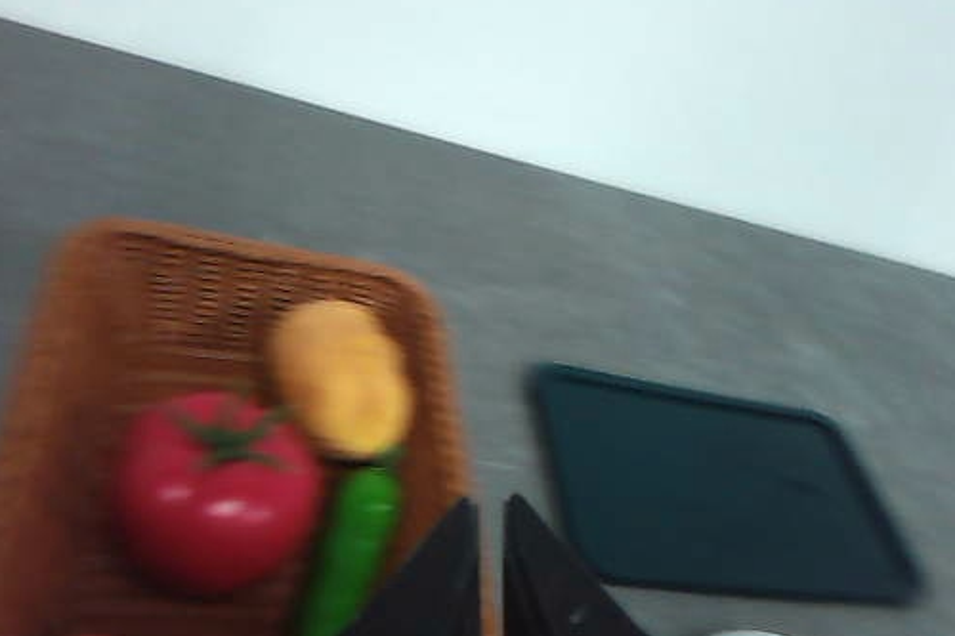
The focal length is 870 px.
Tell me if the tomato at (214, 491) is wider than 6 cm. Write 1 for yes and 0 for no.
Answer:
1
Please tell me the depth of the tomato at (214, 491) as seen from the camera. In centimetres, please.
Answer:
33.9
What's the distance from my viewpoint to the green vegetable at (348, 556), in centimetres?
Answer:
38.4
